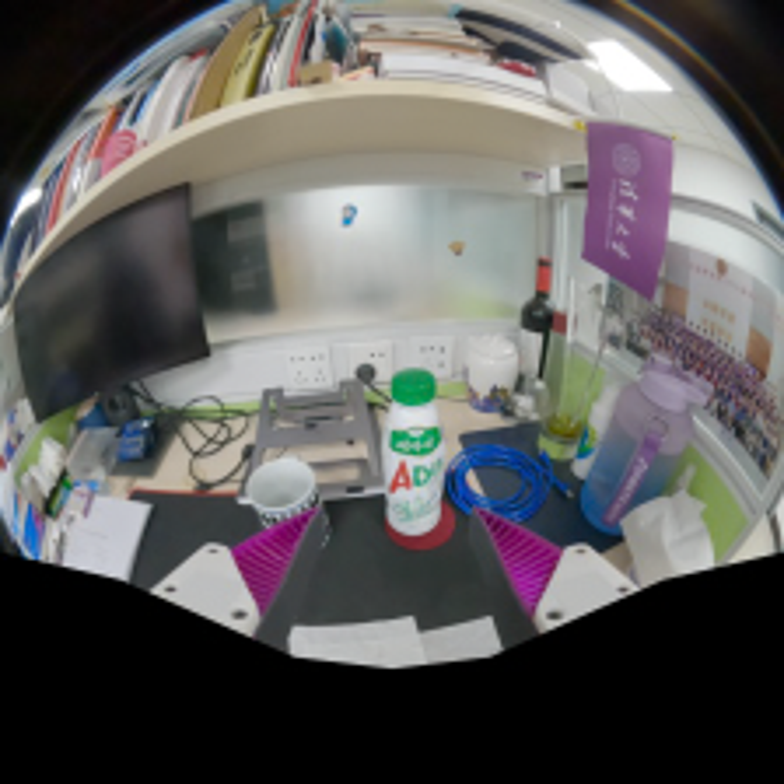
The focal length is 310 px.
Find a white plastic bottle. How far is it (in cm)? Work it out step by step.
Pixel: (414, 470)
Edges: (383, 453), (442, 453)
Size in the image = 442 - 383 = 59 px
Actual size ≈ 5.5 cm
Distance from the camera = focal length × actual size / size in the image = 310 × 5.5 / 59 = 28.9 cm
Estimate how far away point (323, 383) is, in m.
0.564
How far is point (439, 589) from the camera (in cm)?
27.2
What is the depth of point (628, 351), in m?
0.352
